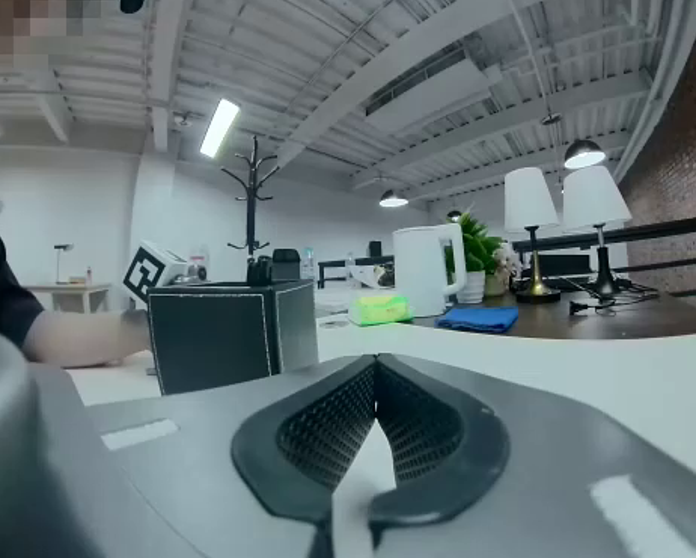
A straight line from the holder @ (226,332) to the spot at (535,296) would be 708 millimeters long.
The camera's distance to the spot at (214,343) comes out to 120 millimeters.
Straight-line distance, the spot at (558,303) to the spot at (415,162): 4163 millimeters.
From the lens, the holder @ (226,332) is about 119 millimeters away.
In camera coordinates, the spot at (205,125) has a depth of 2869 millimeters.
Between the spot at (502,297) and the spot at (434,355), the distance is 537 millimeters.
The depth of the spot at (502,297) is 668 millimeters.
